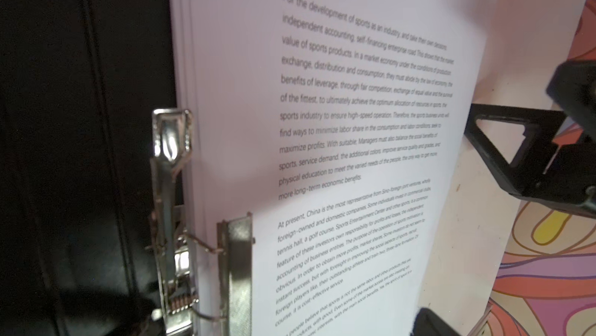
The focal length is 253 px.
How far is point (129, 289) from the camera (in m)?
0.09
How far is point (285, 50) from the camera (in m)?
0.10
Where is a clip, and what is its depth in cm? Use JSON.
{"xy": [233, 304], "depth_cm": 10.4}
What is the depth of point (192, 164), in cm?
8.7
